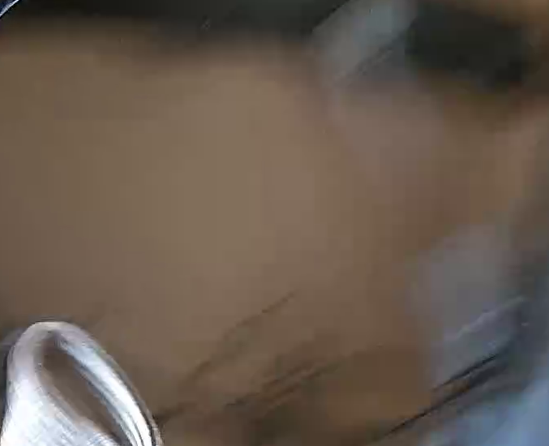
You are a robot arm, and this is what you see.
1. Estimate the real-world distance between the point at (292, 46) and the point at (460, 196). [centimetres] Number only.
14.1
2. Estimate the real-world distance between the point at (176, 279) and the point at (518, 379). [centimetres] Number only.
24.5
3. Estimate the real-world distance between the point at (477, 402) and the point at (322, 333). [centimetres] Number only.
12.5
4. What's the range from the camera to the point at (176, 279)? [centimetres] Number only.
40.8
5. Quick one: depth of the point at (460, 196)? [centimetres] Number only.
38.4
